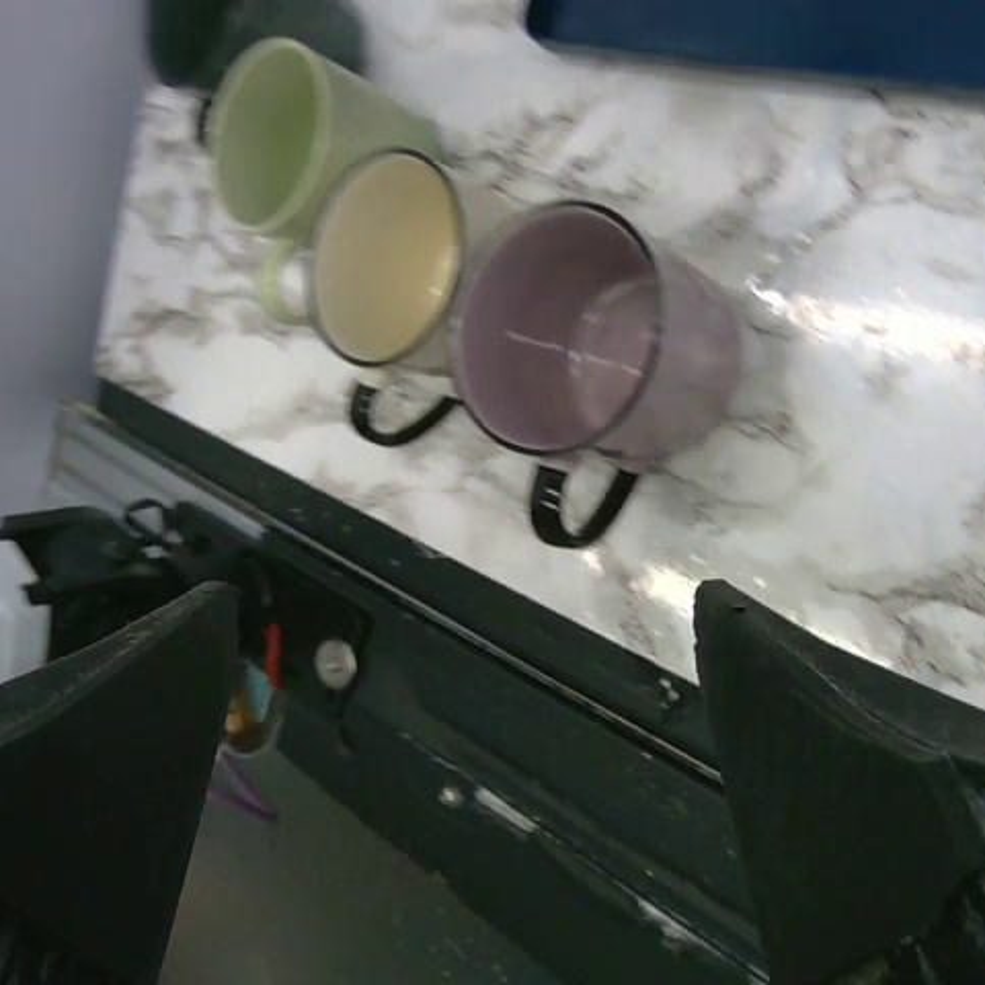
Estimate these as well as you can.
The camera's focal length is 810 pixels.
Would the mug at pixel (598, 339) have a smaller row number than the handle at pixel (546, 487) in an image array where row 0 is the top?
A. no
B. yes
B.

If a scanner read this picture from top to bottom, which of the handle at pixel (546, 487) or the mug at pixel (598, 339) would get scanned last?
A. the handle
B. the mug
A.

